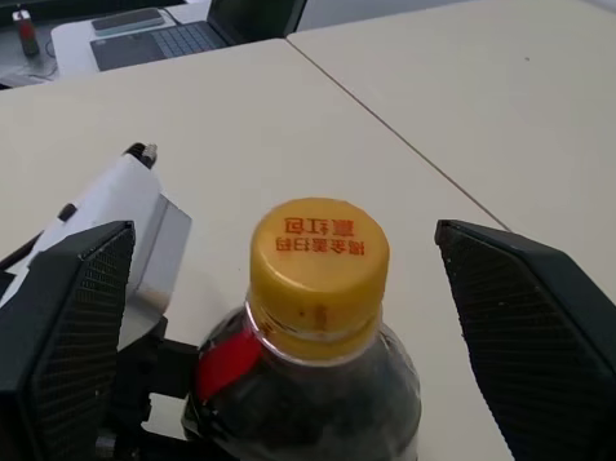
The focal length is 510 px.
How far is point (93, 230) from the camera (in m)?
0.093
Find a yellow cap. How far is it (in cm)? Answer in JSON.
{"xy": [319, 249], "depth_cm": 10.1}
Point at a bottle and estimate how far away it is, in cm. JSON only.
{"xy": [305, 389], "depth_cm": 11.5}
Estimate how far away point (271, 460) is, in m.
0.123
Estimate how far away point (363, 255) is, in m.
0.100
